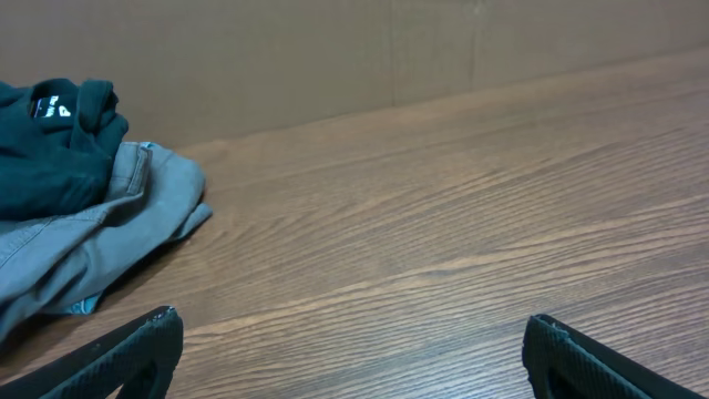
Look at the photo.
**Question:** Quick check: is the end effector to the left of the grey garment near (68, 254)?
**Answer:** No

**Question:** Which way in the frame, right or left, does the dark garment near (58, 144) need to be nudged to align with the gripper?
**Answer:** Right

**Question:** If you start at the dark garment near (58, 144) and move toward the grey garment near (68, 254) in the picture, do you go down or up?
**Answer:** Down

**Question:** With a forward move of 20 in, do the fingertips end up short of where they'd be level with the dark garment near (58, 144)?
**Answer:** No

